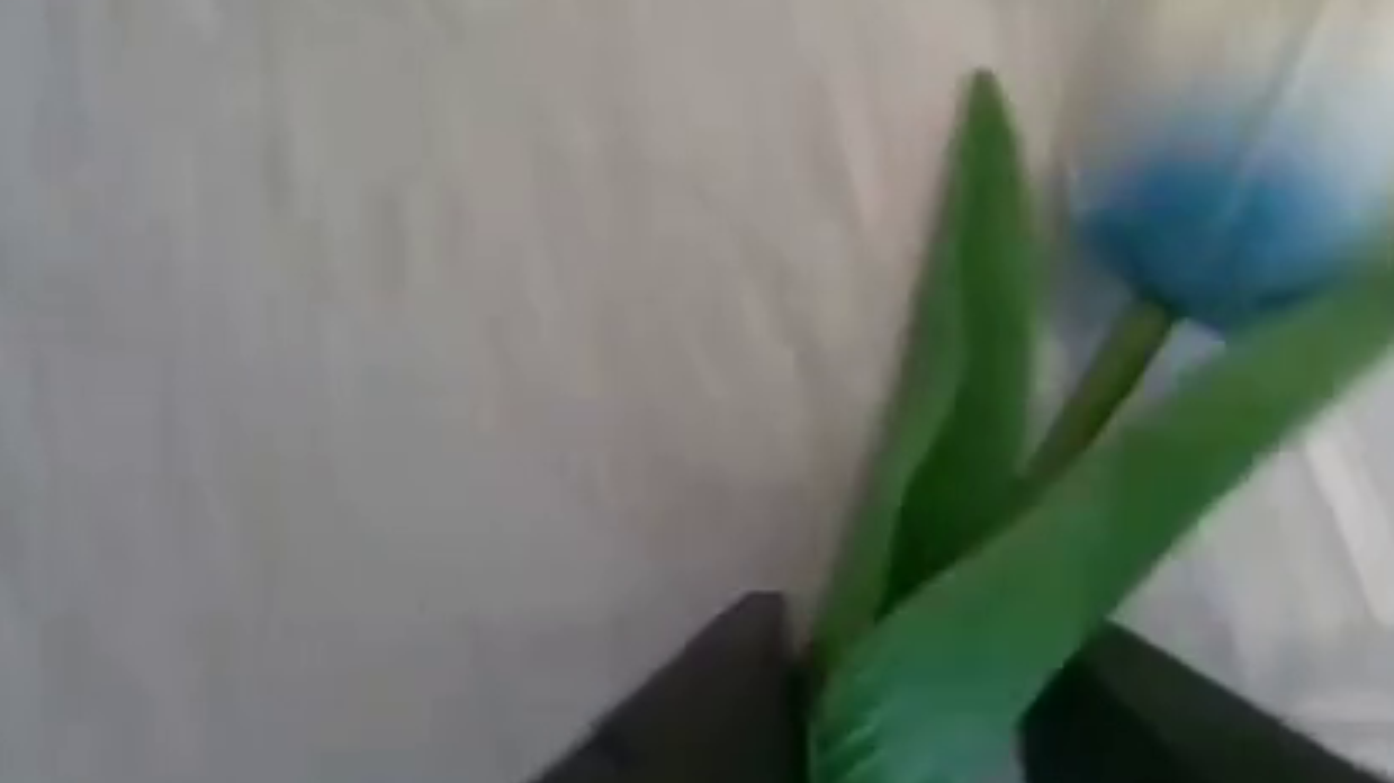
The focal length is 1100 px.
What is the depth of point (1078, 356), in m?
0.11
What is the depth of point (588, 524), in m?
0.12
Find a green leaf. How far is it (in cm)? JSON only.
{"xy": [953, 426], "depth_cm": 10.4}
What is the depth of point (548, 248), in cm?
11.8
